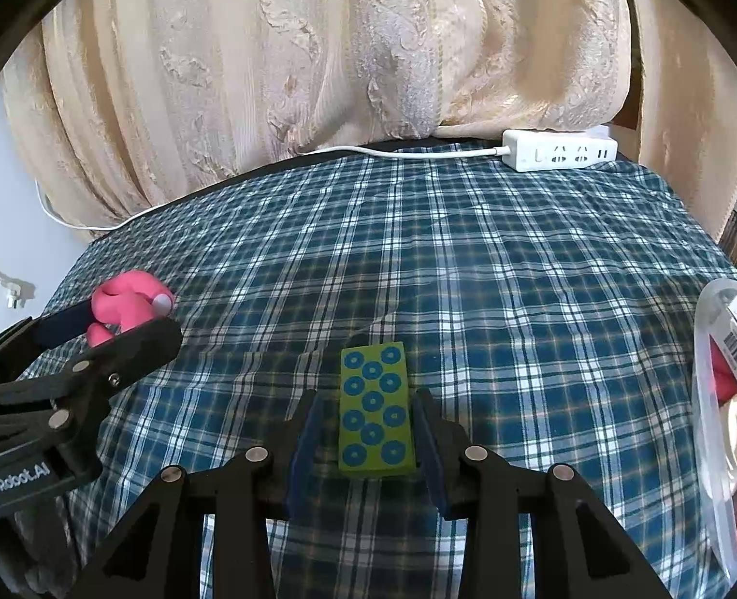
depth from camera for the power strip at column 558, row 154
(in millimetres) Just the number.

269

depth from camera for the green block at column 374, row 410
(in millimetres) Just the number.

115

depth from camera for the point at column 330, row 406
(in millimetres) Just the number.

139

depth from camera for the pink tube at column 125, row 309
(in millimetres) Just the number.

95

